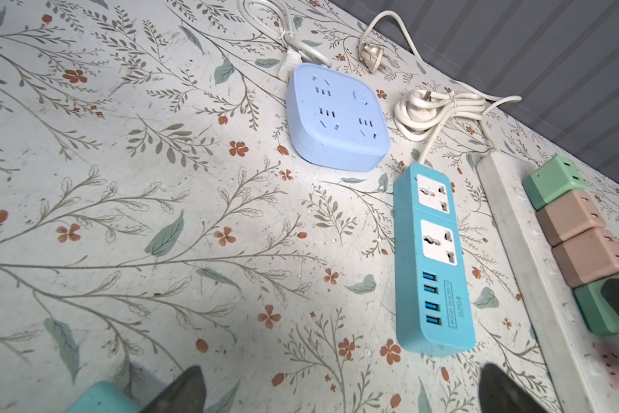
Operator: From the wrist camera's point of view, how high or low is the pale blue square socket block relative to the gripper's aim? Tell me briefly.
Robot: Go 1.5in up.
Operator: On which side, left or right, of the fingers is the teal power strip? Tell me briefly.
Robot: Hmm, right.
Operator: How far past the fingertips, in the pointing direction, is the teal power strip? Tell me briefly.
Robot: Still 5.0in.
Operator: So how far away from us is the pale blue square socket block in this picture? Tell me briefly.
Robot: Approximately 10.5in.
